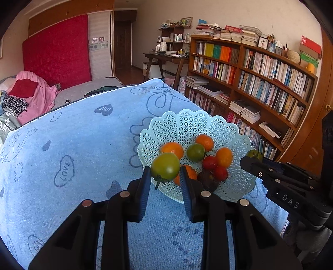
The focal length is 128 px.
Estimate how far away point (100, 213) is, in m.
0.064
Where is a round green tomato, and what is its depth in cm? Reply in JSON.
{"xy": [165, 166], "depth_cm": 11.2}
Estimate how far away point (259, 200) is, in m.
0.179
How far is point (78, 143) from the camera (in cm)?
26.7
